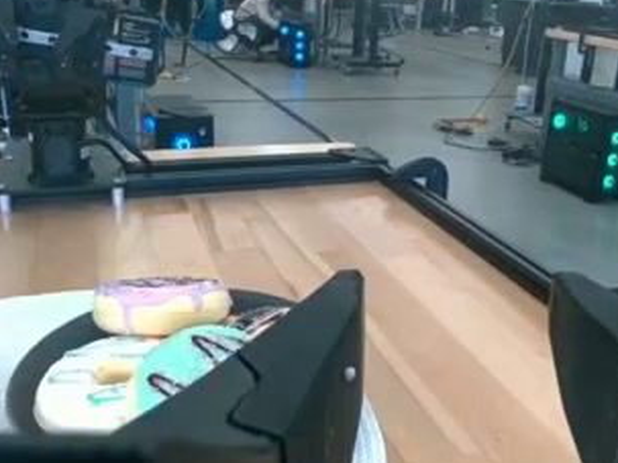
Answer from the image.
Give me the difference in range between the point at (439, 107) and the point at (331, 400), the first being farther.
407.8 centimeters
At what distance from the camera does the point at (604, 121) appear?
311.3 centimeters
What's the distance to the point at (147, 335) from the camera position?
40.0 centimeters
